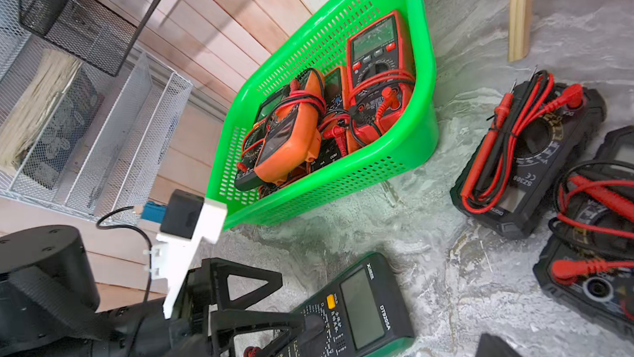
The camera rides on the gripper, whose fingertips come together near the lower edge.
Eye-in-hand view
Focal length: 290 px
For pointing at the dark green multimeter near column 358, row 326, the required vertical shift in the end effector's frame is down.
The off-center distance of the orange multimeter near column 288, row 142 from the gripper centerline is 65 millimeters left.
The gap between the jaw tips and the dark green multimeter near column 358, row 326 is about 199 millimeters.
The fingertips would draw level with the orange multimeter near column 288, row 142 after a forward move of 255 millimeters.
